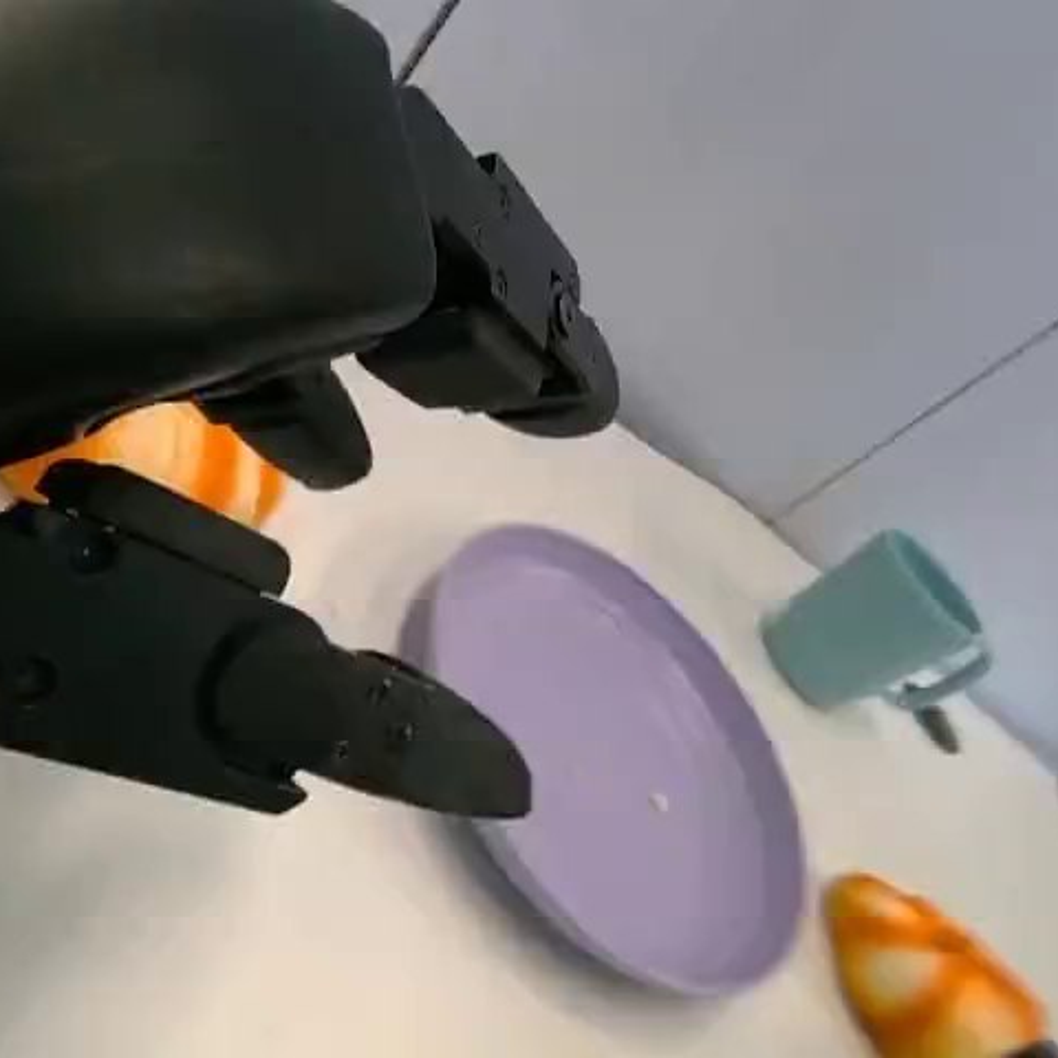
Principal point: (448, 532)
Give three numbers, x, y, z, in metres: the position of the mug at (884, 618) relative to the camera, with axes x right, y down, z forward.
(0.245, 0.048, 0.486)
